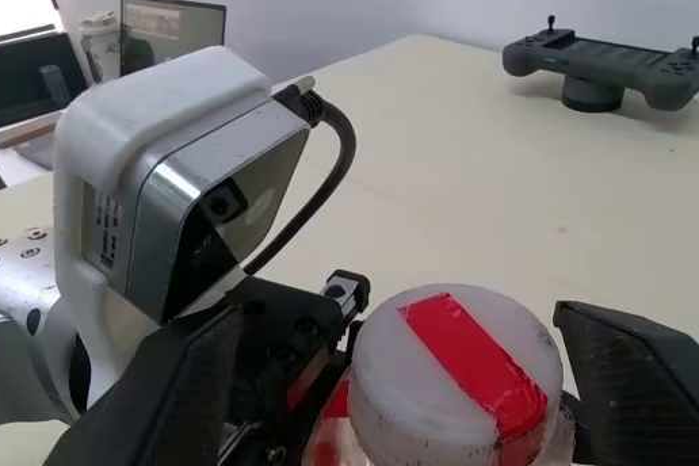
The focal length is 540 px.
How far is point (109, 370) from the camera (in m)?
0.13
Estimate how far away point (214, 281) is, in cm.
12.0
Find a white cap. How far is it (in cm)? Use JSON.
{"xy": [455, 385], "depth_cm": 9.3}
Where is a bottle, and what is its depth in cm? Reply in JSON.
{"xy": [443, 427], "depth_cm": 8.8}
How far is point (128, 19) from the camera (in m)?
1.01
